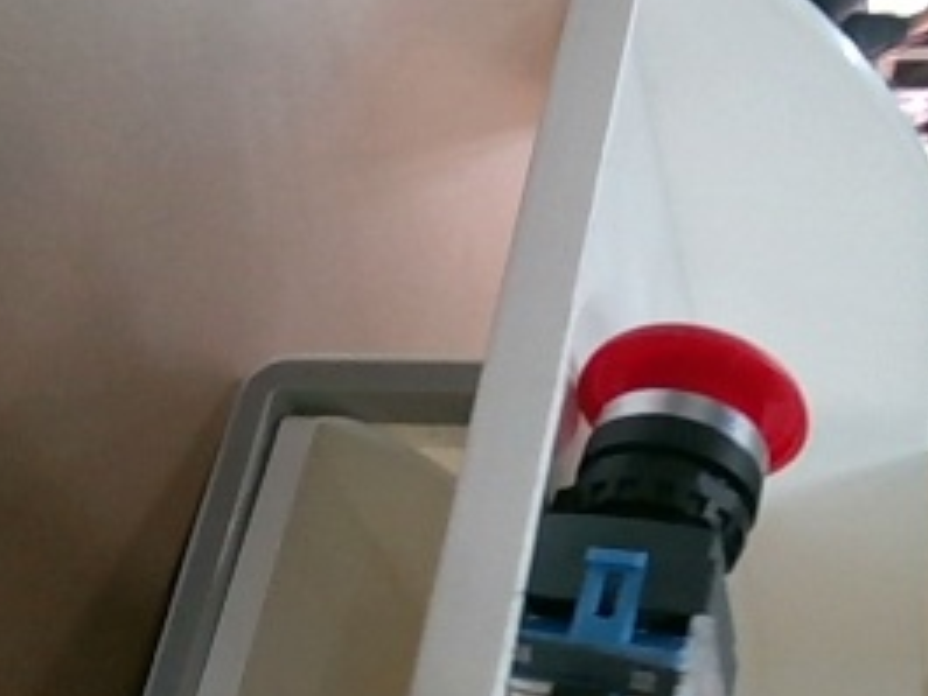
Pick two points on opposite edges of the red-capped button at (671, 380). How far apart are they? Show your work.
Actual size ≈ 3.7 cm
Endpoints: (592, 359), (808, 417)
Size in the image = √((808 − 592)² + (417 − 359)²) = 224 px
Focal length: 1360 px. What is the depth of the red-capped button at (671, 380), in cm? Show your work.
Distance = focal length × actual size / size in the image = 1360 × 3.7 / 224 = 22.5 cm
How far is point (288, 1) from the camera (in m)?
0.438
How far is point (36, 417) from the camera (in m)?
0.329
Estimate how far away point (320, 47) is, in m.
0.461
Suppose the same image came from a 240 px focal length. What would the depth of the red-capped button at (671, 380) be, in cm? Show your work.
Distance = focal length × actual size / size in the image = 240 × 3.7 / 224 = 4.0 cm
